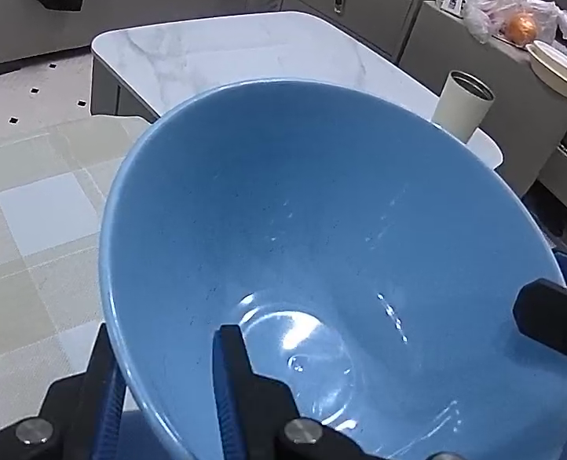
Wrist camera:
Tell me the distance from the camera to pixel [456, 352]. Report lengths in inches. Leave out the unit.
7.7

Calculate the distance from pixel [78, 171] to pixel [119, 266]. Report lengths in inches. Leave out the unit.
18.4

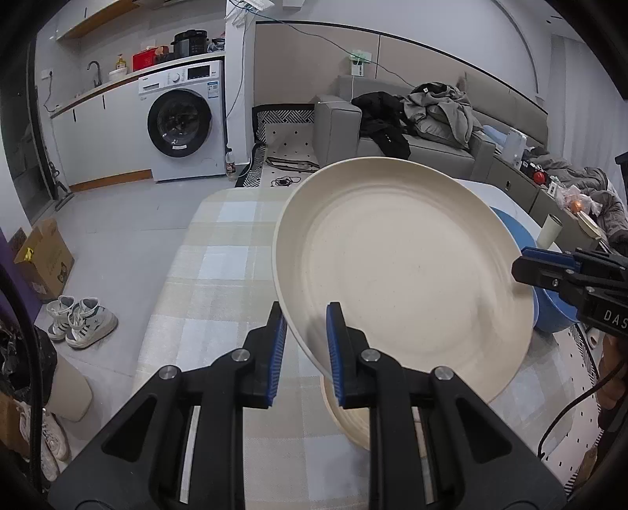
Tell me the distance from the camera to pixel [104, 226]. Report lengths in inches. Leave out the unit.
59.6

Calculate the distance from pixel [307, 127] to pixel [451, 82]. Report lengths in inches. Leave out the unit.
78.4

